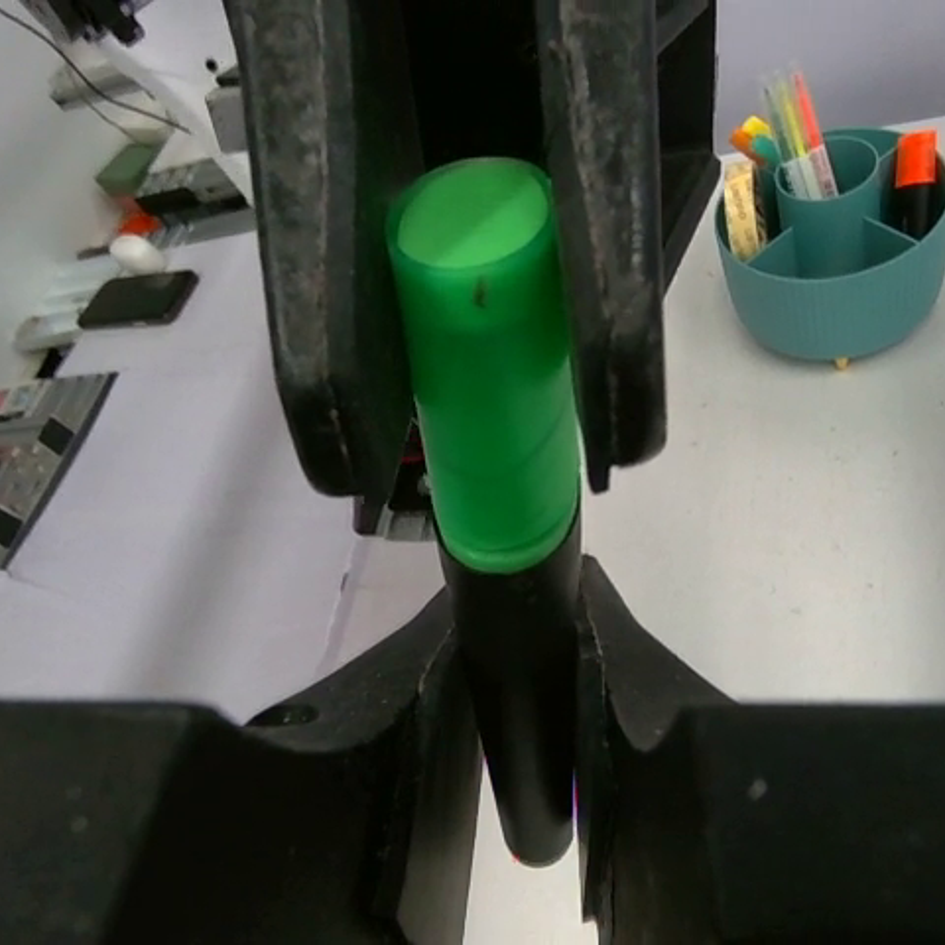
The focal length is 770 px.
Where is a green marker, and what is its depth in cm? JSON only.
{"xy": [473, 241], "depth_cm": 6.5}
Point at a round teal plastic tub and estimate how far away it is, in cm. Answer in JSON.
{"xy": [839, 286], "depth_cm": 46.6}
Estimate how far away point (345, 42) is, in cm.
5.9
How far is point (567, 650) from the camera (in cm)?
10.0
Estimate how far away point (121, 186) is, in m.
2.413
